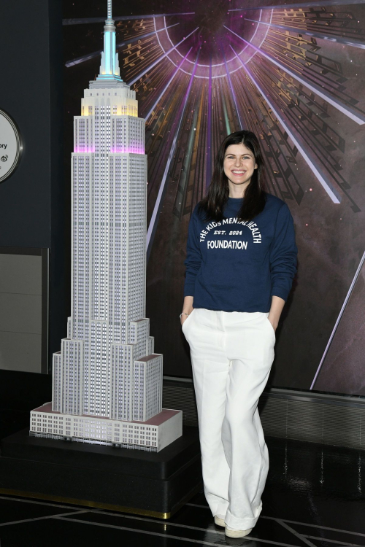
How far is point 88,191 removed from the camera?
3256 mm

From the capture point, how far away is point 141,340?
3283 millimetres

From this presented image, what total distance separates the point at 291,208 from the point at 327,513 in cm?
176

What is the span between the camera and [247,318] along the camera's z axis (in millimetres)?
2727

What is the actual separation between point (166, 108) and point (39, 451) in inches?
87.7

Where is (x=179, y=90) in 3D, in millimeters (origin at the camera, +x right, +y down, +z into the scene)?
(-16, -1120, 4324)

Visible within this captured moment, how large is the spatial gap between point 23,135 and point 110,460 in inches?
90.8

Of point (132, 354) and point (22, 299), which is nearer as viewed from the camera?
point (132, 354)

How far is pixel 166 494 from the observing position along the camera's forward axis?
2979mm

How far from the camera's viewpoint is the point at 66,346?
3307mm

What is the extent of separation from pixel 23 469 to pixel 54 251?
66.4 inches

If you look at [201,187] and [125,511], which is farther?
[201,187]

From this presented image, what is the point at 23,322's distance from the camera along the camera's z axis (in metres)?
4.53

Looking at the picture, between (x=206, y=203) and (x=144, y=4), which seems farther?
(x=144, y=4)

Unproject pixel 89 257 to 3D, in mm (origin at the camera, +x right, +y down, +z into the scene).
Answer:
(-430, -73, 3279)

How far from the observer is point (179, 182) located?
436 cm

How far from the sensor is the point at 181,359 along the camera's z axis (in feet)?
14.5

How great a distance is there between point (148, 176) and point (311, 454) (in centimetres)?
193

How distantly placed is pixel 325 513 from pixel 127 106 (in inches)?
79.0

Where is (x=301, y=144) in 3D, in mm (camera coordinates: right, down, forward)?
(684, -743, 4066)

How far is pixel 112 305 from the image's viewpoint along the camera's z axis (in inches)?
128
